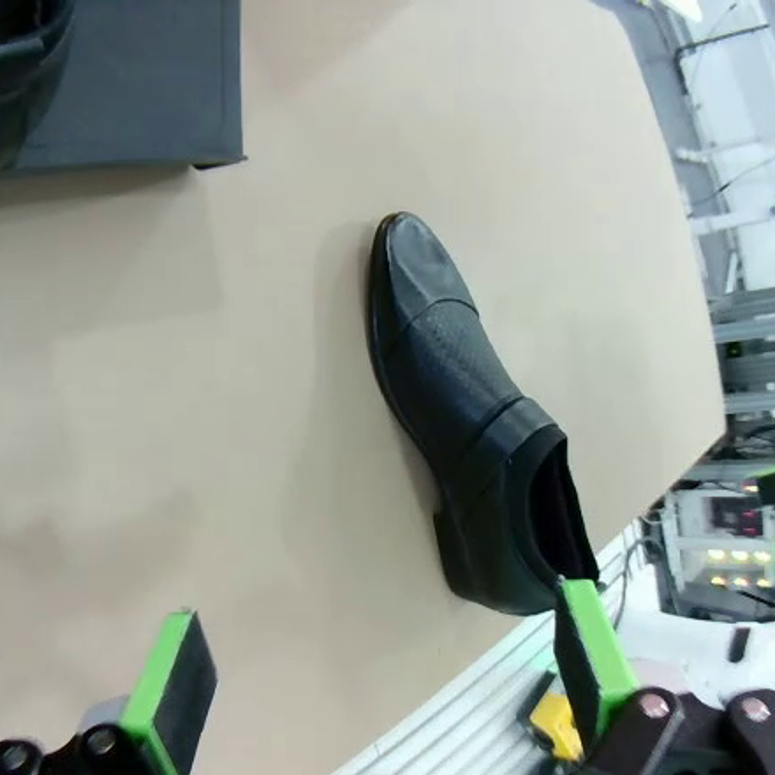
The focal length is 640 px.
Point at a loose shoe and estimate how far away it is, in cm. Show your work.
Pixel: (476, 425)
Endpoints: (404, 214), (541, 612)
Apparent span = sqrt((541 - 404)^2 + (612 - 214)^2) = 421 px
Actual span: about 26.6 cm
Depth = focal length * actual span / apparent span = 640 * 26.6 / 421 = 40.4 cm
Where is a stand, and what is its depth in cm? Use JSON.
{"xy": [143, 106], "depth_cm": 24.0}
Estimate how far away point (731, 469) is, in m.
2.314
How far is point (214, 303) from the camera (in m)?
0.334
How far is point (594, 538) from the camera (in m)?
0.563
